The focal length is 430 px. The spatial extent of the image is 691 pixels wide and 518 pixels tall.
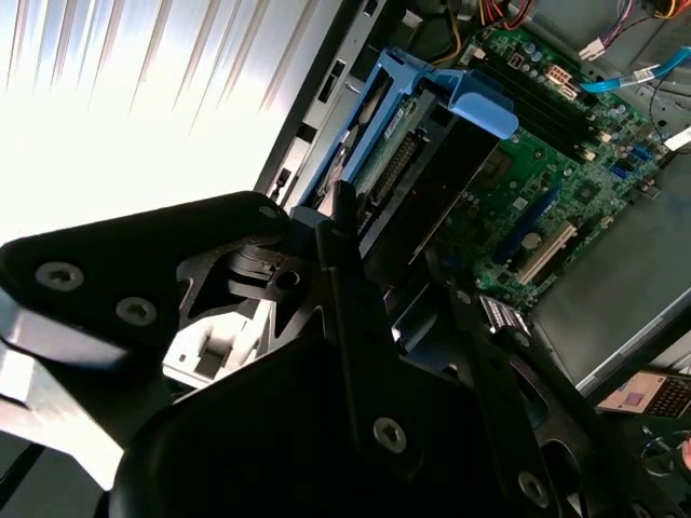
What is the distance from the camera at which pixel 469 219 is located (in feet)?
1.548

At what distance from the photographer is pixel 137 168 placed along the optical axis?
1.558 feet

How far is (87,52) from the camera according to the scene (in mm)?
417

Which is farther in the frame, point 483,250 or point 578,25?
point 483,250

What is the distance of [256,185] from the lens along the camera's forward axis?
297mm

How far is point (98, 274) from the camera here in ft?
0.233

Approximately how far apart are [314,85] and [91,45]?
0.291 m

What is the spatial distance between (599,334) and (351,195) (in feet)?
1.283

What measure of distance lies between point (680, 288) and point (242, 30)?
460 mm

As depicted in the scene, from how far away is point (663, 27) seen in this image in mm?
380

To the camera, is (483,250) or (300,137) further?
(483,250)

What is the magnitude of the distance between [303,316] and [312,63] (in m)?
0.204

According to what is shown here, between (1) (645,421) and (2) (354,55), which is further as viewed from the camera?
(1) (645,421)

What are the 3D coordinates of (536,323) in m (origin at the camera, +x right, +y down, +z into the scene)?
(0.230, 0.080, 0.510)

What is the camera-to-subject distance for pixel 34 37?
16.22 inches

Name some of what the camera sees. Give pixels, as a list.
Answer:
- disk (416, 141)

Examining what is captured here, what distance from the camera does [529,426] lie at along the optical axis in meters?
0.084

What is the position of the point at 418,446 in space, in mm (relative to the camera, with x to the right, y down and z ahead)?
(12, 30, 68)
